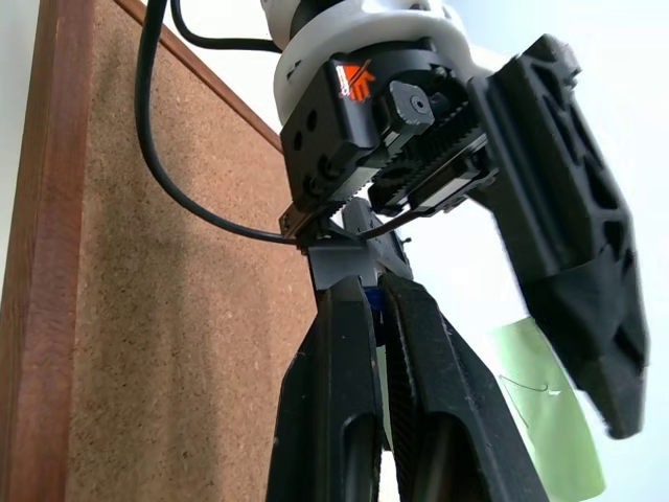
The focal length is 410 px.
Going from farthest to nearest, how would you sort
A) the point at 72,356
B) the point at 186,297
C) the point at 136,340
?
the point at 186,297, the point at 136,340, the point at 72,356

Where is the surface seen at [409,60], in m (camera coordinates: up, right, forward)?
(0.051, 0.021, 0.108)

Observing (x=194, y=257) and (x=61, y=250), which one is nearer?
(x=61, y=250)

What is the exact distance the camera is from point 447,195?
5.40 inches

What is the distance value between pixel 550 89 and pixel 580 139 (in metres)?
0.016

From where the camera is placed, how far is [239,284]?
0.841 feet

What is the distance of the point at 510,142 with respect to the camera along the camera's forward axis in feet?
0.335

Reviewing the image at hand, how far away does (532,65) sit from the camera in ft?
0.372

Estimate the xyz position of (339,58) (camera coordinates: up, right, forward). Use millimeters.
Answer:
(54, 3, 113)

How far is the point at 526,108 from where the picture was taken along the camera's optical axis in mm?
105

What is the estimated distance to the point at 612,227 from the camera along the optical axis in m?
0.093

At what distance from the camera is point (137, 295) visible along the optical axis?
180 mm

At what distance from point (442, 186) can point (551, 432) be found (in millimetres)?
75

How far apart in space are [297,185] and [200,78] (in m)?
0.218

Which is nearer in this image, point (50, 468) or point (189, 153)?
point (50, 468)

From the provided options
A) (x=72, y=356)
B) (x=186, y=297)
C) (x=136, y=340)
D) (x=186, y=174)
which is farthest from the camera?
(x=186, y=174)

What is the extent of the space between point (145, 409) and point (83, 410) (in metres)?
0.027

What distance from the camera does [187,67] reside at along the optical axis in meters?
0.285

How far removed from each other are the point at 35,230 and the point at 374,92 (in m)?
0.129

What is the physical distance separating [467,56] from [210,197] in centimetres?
18.2

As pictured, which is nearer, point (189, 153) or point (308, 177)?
point (308, 177)

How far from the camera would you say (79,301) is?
15.4 cm

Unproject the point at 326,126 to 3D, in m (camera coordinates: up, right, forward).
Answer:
(0.033, -0.001, 0.109)
